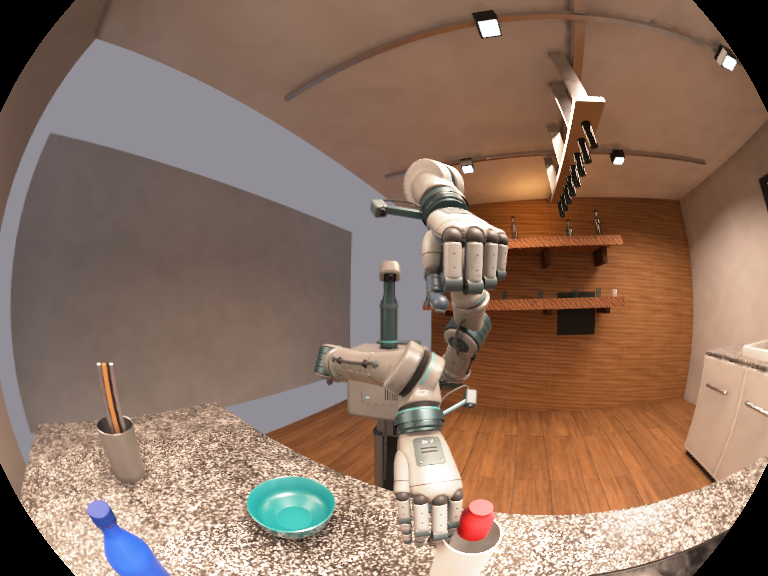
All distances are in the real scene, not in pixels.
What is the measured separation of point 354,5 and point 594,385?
3905mm

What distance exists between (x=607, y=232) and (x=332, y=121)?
3182mm

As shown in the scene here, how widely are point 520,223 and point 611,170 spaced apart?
1332mm

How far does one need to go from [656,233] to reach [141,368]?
19.841ft

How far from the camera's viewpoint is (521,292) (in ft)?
8.899

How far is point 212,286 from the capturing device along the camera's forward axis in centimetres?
251.5

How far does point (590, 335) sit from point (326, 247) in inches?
166.79

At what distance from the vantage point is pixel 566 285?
8.021 feet

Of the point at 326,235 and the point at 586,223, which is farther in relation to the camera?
the point at 326,235

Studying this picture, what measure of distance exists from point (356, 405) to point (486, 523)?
0.675m

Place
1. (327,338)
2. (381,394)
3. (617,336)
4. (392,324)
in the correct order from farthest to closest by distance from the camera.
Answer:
(327,338)
(617,336)
(392,324)
(381,394)

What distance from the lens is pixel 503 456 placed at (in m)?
1.679

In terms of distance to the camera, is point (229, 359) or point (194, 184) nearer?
point (194, 184)

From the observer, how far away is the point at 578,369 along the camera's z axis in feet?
7.489

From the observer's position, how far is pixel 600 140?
50.68 inches

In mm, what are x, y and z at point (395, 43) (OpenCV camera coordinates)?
(55, -1169, 816)

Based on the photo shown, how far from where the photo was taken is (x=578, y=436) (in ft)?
5.463

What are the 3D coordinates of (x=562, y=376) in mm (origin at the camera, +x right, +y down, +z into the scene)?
(2116, 1049, 2374)

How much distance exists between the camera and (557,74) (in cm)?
85.2

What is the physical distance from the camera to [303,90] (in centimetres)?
111.9

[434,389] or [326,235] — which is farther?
[326,235]

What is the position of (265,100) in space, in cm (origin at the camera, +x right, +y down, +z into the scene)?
(-77.5, -122.7, 122.0)

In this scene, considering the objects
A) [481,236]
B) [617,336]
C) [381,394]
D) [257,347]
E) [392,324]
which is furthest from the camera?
[257,347]
